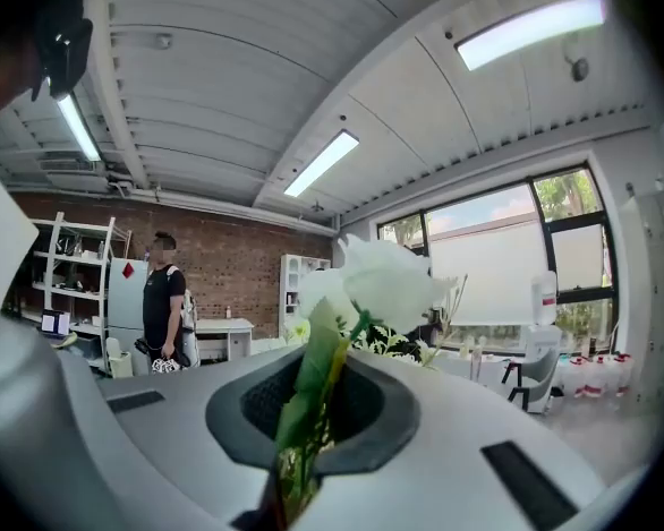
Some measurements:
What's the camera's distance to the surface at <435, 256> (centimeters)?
253.4
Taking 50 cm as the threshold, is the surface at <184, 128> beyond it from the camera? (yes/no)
Yes.
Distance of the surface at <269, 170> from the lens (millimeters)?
2148
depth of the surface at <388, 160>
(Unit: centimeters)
199.4
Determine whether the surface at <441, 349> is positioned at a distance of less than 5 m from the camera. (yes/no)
Yes.
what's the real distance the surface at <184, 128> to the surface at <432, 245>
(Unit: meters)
3.692
